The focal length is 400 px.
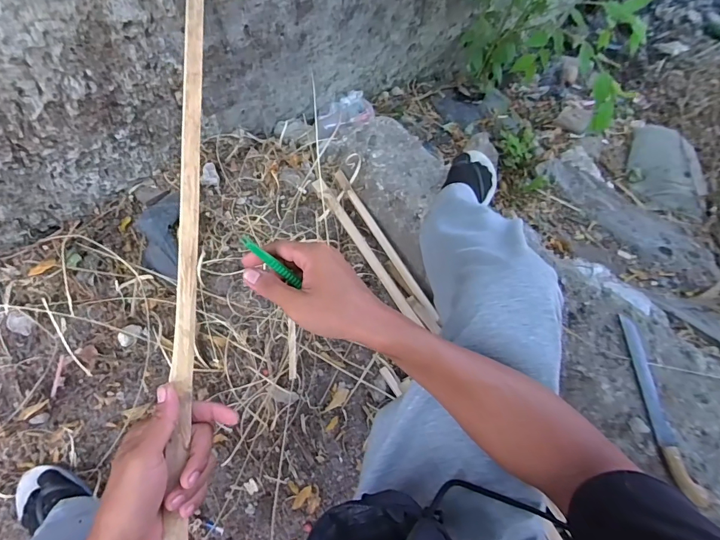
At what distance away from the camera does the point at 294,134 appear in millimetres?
1026

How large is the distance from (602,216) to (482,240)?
0.868 metres

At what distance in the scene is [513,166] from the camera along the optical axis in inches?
47.98

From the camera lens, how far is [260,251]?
1.188 feet

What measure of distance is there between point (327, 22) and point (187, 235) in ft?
2.483

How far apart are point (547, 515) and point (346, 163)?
2.371 feet

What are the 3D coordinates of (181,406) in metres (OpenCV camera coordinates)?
(-0.157, 0.119, 0.341)

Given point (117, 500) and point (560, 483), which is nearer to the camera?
point (117, 500)

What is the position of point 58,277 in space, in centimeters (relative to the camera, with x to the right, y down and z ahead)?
(-59.0, 1.5, 74.3)

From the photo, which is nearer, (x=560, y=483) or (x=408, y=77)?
(x=560, y=483)

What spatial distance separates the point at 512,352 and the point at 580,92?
5.432ft

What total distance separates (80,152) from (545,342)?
80.6 centimetres

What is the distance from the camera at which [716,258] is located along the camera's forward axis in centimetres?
123.3

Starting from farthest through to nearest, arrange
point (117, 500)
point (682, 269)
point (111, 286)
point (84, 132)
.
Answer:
point (682, 269) > point (111, 286) > point (84, 132) > point (117, 500)

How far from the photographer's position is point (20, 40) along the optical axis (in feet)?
1.692

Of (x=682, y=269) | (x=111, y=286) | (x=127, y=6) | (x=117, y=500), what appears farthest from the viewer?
(x=682, y=269)

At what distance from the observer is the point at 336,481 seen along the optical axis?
77.2 cm

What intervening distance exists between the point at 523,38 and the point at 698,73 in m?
1.317

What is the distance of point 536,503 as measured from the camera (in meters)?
0.448

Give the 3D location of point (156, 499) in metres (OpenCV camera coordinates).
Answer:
(-0.159, 0.179, 0.303)

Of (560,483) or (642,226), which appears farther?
(642,226)

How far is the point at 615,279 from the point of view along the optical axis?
3.350ft

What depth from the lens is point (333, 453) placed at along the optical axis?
0.795 metres
